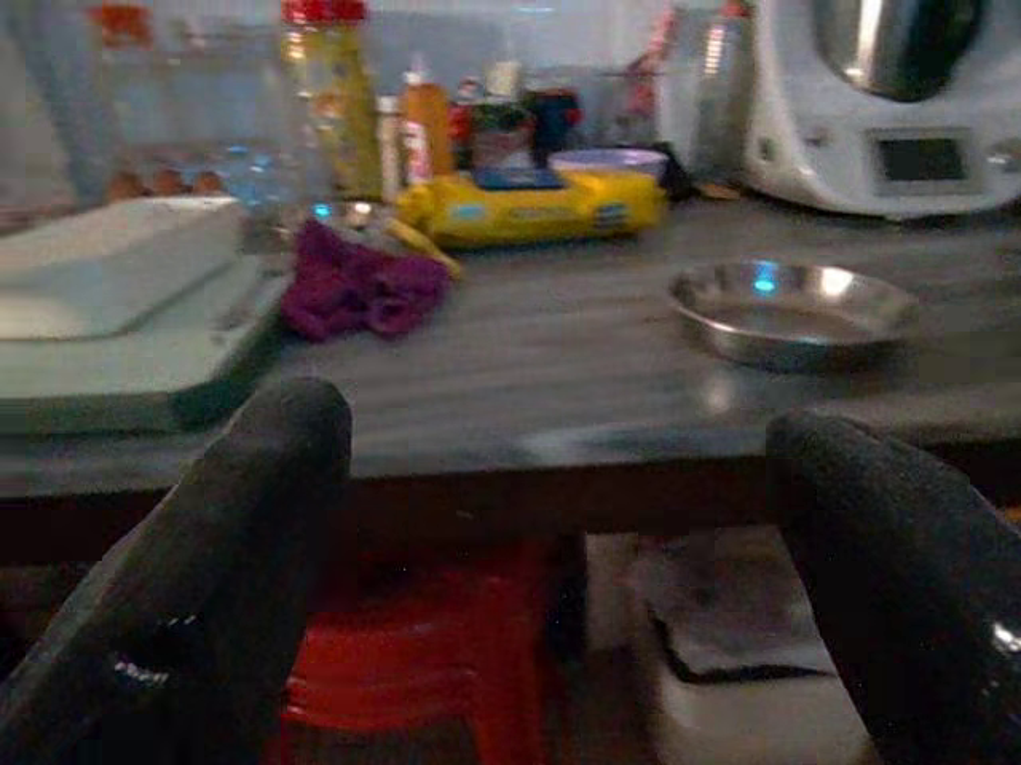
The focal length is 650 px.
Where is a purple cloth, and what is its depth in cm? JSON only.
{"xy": [348, 287], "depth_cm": 45.8}
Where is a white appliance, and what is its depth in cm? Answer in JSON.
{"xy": [838, 147], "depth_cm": 68.4}
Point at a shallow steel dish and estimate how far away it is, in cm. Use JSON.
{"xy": [785, 317], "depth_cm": 43.5}
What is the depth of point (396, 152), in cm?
77.6
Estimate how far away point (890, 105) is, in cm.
69.7
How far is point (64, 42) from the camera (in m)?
0.801
